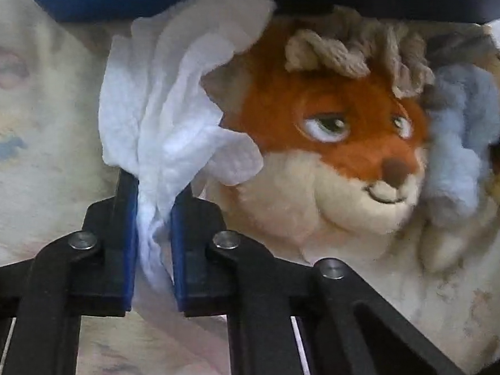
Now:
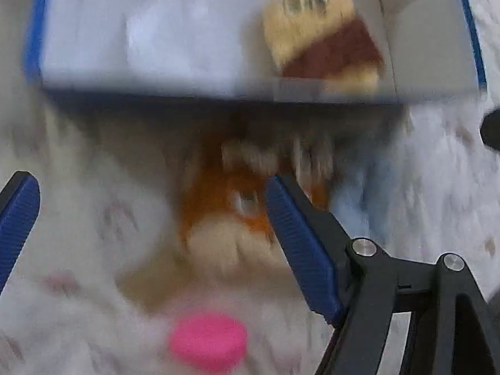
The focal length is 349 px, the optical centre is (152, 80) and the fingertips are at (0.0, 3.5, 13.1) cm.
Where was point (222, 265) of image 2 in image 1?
[294, 231]
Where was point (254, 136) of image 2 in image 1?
[328, 32]
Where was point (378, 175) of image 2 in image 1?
[480, 93]
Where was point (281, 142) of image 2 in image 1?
[367, 37]
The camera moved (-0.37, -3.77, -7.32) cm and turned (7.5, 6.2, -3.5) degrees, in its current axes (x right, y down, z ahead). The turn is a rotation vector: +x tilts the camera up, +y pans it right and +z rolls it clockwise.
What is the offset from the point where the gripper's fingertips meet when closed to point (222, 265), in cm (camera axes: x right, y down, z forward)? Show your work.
Same point in image 1: (294, 231)
Lens distortion: too large to triangulate
Estimated depth ≈ 18.8 cm
Right of the camera ≈ 4.3 cm
Down from the camera ≈ 11.2 cm
From the fingertips = (right, down, depth) − fingertips = (4.3, 11.2, 18.8) − (0.0, 3.5, 13.1) = (4.3, 7.7, 5.7) cm
Between the fingers? no
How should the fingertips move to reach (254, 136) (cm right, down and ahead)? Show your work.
Same point in image 1: (328, 32)
Lens distortion: too large to triangulate
Estimated depth ≈ 23.4 cm
Right of the camera ≈ 7.1 cm
Down from the camera ≈ 3.9 cm
From the fingertips = (right, down, depth) − fingertips = (7.1, 3.9, 23.4) − (0.0, 3.5, 13.1) = (7.1, 0.4, 10.3) cm
Between the fingers? no
